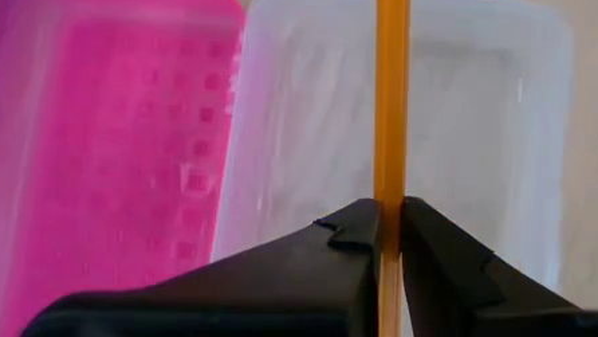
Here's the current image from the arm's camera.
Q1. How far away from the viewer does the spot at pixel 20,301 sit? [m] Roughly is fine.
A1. 0.24 m

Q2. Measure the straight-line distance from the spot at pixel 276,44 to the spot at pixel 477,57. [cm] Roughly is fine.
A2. 10 cm

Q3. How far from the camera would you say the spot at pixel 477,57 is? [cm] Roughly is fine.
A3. 20 cm

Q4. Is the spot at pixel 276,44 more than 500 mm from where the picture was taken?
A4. no

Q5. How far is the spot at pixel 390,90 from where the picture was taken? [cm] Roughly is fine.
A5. 9 cm

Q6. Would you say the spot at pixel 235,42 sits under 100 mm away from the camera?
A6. no

